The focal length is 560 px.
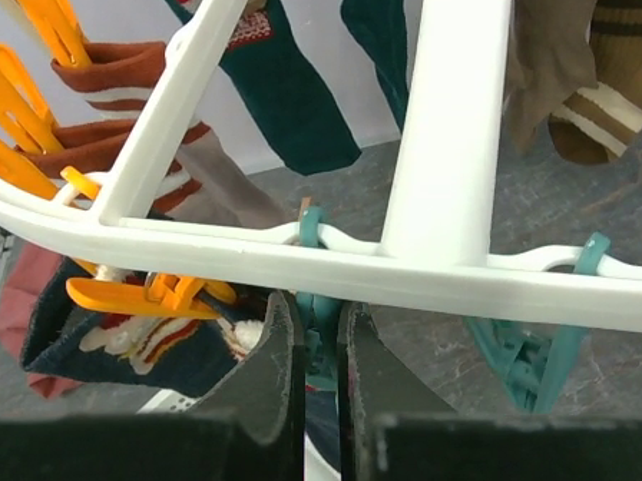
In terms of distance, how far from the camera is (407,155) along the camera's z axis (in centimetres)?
13.0

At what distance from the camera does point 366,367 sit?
0.096 metres

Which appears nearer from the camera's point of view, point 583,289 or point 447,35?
point 583,289

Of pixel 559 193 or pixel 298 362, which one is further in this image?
pixel 559 193

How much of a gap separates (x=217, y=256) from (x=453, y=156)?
5.9cm

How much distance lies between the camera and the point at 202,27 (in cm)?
18.0

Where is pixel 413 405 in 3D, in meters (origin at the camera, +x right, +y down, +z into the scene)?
(0.013, 0.023, 0.079)

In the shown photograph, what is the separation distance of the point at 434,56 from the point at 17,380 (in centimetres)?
79.3

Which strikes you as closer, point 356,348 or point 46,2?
point 356,348

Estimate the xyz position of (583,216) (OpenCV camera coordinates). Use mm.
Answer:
(302, -27, 633)

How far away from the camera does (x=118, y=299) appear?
0.167m

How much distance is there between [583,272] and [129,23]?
0.635 meters

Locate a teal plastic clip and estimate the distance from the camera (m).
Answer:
(308, 231), 0.131 m

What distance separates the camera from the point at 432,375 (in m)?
0.599

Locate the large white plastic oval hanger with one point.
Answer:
(453, 272)

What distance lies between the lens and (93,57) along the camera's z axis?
25.6 centimetres

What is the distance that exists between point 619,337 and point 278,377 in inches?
22.35

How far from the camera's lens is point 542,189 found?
2.183 feet

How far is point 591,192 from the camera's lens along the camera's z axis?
0.645 meters
